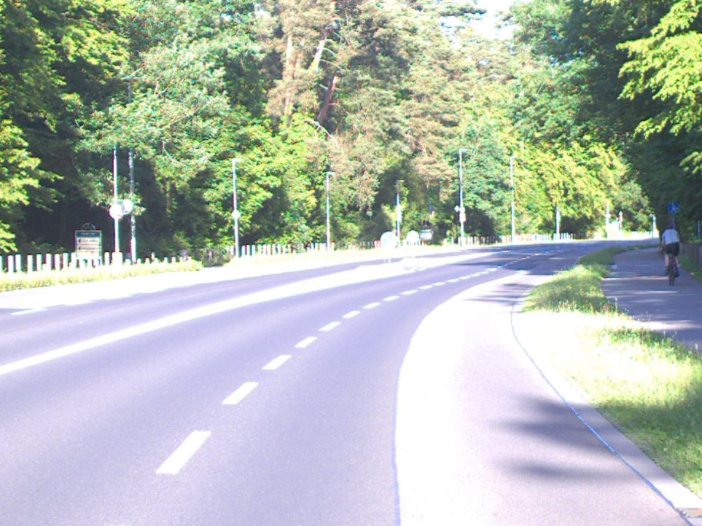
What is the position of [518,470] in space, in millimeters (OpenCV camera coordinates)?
(1092, 1344, 16246)

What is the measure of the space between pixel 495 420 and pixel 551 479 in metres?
4.60

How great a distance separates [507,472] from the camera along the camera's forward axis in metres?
16.0

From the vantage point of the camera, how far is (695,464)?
16.7m

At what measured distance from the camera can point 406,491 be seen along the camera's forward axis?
48.6ft

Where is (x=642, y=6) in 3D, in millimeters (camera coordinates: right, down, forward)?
(8954, -7849, 76629)

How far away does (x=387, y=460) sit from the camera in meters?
16.9

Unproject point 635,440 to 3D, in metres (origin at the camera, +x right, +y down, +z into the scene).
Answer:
(2.15, 1.33, 18.80)

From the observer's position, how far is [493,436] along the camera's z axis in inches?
752

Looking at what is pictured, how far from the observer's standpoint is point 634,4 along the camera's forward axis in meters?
76.8

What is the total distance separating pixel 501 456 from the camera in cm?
1725

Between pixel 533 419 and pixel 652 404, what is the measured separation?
1615 mm

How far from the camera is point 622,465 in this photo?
16.8m

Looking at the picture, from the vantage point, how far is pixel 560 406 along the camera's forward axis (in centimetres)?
2227
